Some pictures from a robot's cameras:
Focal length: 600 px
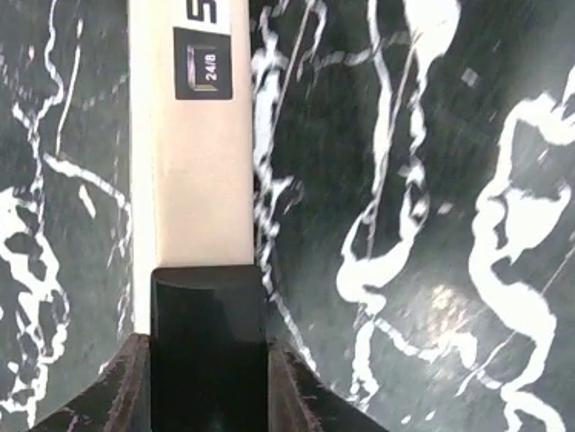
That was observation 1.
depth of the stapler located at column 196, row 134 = 14.6 cm.
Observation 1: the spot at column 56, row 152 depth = 20.6 cm.
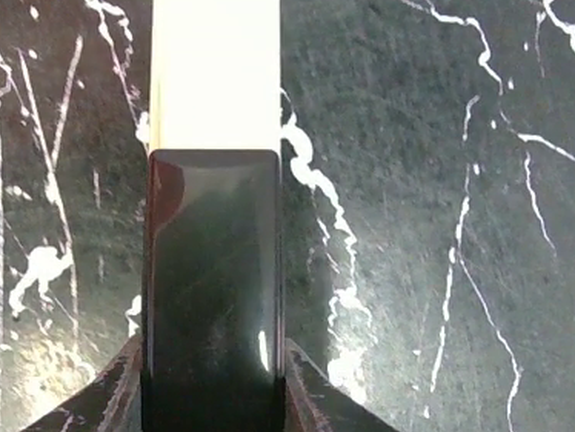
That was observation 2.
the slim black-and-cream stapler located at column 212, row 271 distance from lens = 12.1 cm.
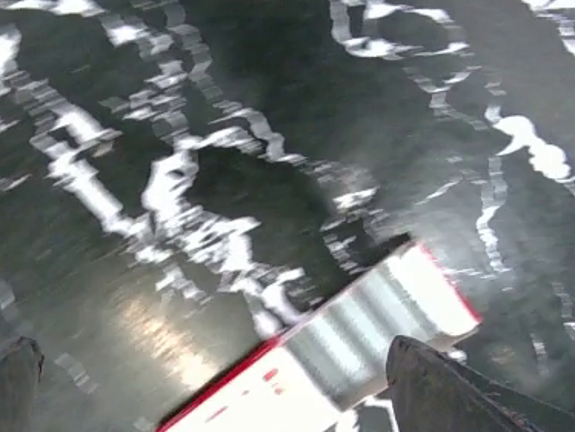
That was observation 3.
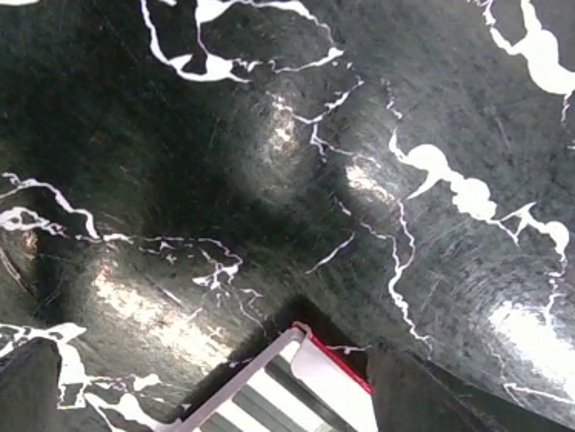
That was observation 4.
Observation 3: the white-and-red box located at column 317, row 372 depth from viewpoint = 22.9 cm.
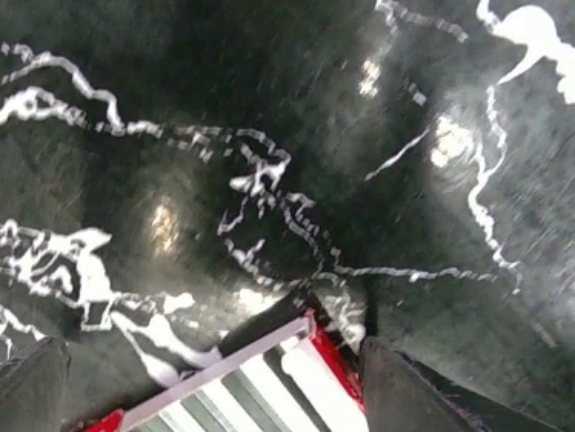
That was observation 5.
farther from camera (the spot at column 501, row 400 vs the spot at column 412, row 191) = The spot at column 501, row 400.
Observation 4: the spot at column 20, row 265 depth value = 14.5 cm.
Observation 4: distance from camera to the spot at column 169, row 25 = 13.2 cm.
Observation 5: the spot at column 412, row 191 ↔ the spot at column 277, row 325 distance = 4.6 cm.
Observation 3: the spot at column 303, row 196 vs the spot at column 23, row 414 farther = The spot at column 303, row 196.
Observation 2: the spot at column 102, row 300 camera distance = 16.2 cm.
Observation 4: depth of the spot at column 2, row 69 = 12.9 cm.
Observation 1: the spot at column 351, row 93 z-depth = 18.0 cm.
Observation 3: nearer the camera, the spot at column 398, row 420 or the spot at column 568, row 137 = The spot at column 398, row 420.
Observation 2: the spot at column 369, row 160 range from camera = 17.0 cm.
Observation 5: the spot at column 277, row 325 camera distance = 14.9 cm.
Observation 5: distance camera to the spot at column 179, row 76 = 12.5 cm.
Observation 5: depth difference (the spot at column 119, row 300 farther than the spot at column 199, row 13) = 2.5 cm.
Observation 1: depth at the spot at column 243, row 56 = 15.2 cm.
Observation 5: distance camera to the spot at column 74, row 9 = 11.9 cm.
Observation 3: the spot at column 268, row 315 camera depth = 23.3 cm.
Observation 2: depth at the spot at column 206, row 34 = 13.3 cm.
